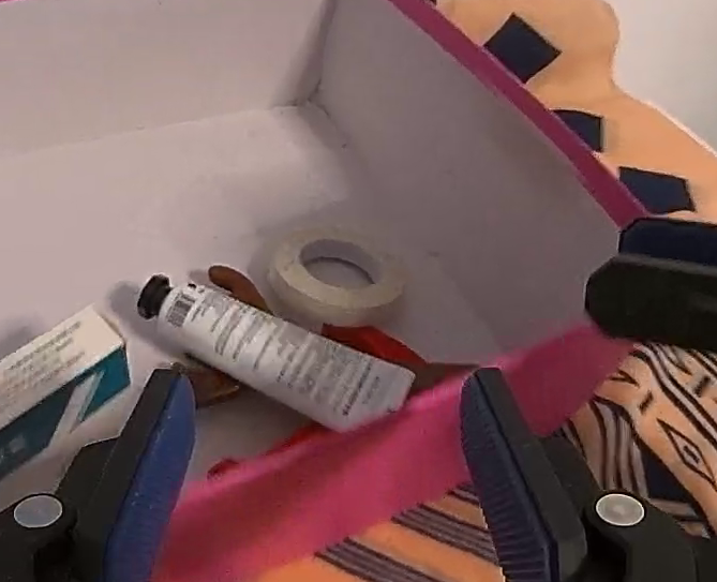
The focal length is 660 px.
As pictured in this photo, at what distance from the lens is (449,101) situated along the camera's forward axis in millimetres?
281

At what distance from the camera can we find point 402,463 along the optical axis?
17.7cm

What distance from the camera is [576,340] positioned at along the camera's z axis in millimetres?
177

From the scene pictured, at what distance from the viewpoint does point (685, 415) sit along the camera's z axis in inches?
11.33

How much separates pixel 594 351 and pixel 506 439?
0.113 m

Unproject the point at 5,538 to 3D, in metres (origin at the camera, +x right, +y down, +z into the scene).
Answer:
(-0.044, 0.033, 0.071)

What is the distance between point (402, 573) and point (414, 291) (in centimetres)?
13.3

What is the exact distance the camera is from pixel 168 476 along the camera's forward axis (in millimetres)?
102

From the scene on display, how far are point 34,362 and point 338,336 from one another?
0.428 ft

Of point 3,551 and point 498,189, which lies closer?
point 3,551

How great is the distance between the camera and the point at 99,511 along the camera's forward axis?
8.0 centimetres

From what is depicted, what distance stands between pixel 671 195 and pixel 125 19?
0.352 metres

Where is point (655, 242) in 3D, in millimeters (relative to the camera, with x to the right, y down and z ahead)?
(86, -12, 178)

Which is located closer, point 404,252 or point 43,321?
point 43,321

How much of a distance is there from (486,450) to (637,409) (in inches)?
8.22

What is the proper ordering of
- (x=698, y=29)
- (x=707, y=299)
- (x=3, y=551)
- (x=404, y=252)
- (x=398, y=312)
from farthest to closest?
(x=698, y=29)
(x=404, y=252)
(x=398, y=312)
(x=707, y=299)
(x=3, y=551)

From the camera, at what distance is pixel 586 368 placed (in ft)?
0.686

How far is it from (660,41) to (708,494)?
489mm

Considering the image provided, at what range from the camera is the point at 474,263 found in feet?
0.976

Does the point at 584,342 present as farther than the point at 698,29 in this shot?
No

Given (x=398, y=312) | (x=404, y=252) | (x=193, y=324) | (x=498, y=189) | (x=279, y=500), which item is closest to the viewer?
(x=279, y=500)

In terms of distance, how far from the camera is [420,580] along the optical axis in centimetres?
22.0

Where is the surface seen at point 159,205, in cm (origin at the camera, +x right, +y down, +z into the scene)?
(-9.6, -4.0, 30.6)
